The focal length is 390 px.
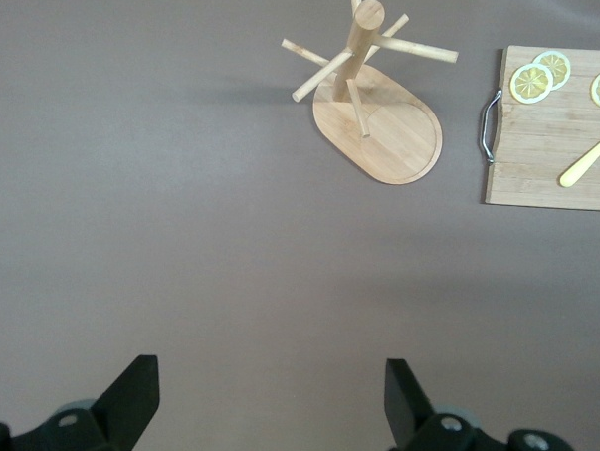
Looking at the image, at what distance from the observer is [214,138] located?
61.9 cm

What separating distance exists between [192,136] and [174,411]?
0.478 meters

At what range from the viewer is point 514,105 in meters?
0.593

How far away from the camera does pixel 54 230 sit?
2.094 ft

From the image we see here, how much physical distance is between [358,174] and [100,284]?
470mm

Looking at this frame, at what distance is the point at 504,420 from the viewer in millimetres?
663

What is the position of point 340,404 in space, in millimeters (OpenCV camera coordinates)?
(71, 313, 665)

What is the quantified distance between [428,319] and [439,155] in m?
0.270

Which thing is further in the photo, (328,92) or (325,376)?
(325,376)

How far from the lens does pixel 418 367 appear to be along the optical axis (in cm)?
65.5

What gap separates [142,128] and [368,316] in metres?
0.481

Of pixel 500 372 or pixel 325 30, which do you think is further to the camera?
pixel 500 372

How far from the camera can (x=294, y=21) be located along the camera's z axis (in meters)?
0.599

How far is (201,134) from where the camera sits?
61.9 cm

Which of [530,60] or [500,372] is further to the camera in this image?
[500,372]

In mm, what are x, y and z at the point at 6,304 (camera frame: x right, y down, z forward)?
(-507, 136, 653)

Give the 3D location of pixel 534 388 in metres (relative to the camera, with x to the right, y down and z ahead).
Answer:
(0.405, 0.281, 0.656)

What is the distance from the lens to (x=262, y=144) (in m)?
0.619

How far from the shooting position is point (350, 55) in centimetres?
38.1

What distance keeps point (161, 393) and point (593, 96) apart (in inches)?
33.52

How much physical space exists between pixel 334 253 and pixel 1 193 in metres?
0.562
